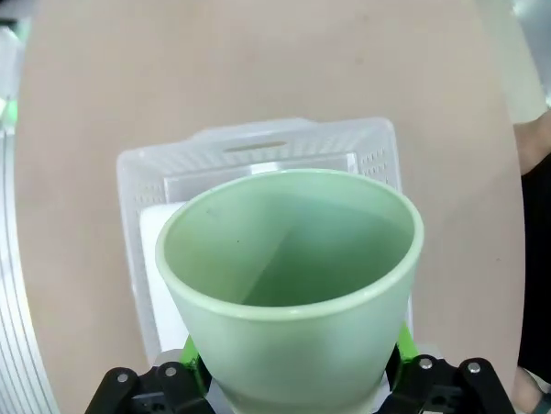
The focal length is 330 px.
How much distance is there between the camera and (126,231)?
0.235m

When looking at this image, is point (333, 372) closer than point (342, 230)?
Yes

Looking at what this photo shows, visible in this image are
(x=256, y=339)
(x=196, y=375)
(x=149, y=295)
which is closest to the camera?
(x=256, y=339)

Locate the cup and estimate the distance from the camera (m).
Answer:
(291, 283), 0.144 m

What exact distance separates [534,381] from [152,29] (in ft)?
2.269

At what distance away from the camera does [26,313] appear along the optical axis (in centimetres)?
30.8

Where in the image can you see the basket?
(264,140)

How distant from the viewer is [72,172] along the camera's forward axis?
1.022ft

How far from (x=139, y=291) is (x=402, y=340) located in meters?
0.200

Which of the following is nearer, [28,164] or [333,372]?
[333,372]

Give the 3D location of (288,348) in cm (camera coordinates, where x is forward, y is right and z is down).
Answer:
(6.6, 0.3, 3.0)

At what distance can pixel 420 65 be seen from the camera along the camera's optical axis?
1.028 feet

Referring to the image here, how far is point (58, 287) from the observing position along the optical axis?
0.308 meters

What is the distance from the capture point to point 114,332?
1.005ft

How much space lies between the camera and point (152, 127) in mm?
313

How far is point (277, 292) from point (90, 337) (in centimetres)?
28.3

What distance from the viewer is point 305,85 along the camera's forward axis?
0.313m

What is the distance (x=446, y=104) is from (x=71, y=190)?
41.8 centimetres

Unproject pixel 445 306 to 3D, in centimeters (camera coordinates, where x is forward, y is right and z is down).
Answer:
(30.5, 17.9, 10.4)
